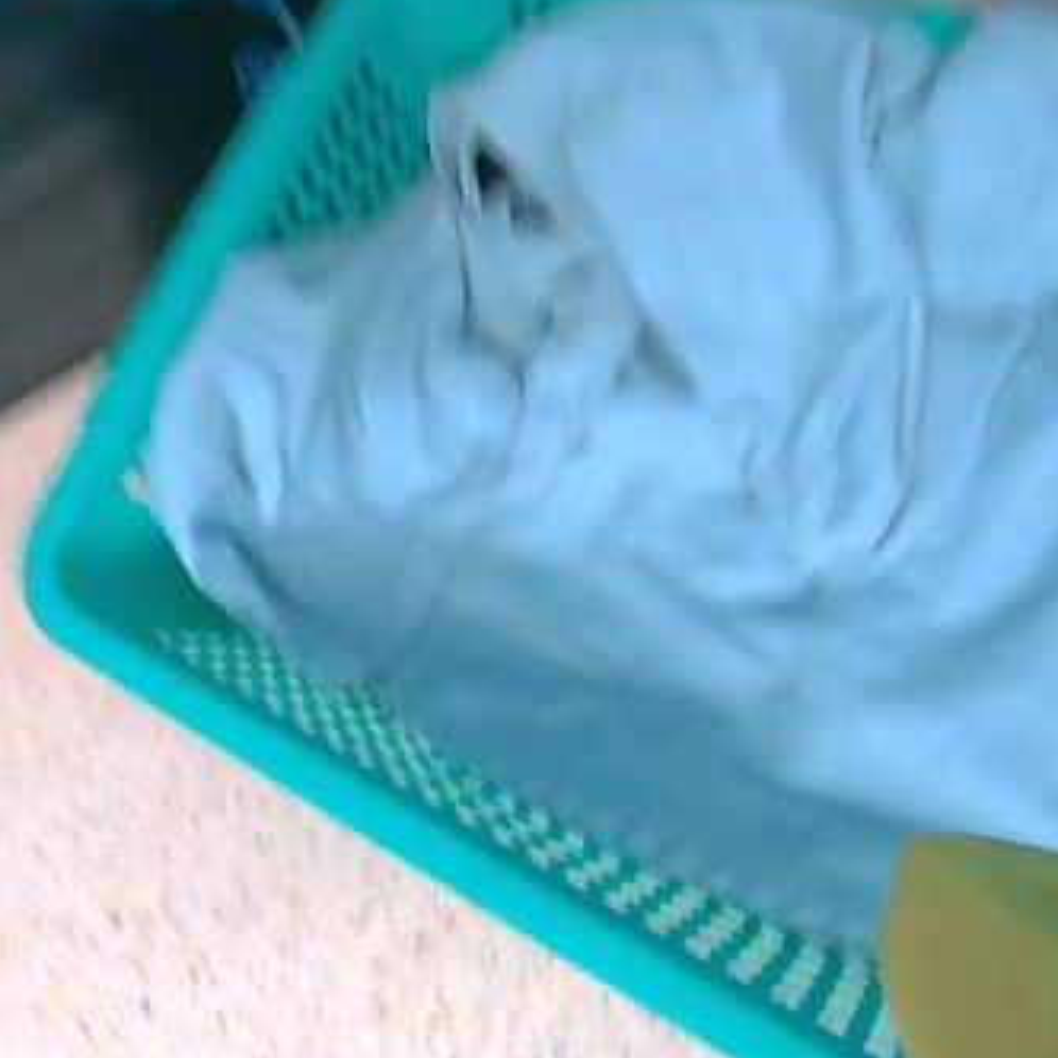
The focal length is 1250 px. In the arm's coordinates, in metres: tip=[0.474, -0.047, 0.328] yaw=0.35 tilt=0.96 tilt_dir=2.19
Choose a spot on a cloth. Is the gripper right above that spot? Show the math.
Cloth: pixel (775, 454)
Where the gripper would land: (724, 990)
Gap right in the picture ≈ 0.027 m
Gap up in the picture ≈ 0.140 m
Picture right, in the arm's axes = (cos(yaw), sin(yaw)) = (cos(0.35), sin(0.35)) = (0.939, 0.343)
Picture up, in the arm's axes = (-sin(yaw), cos(yaw)) = (-0.343, 0.939)
Move = gap right * picture right + gap up * picture up = 0.027 * (0.939, 0.343) + 0.140 * (-0.343, 0.939) = (-0.023, 0.141) m
Goal = tip + move = (0.474, -0.047) + (-0.023, 0.141) = (0.451, 0.094) m
Distance to move = sqrt((-0.023)^2 + 0.141^2) = 0.143 m
Lined up (within 0.02 m)? 0.143 >= 0.02, so no
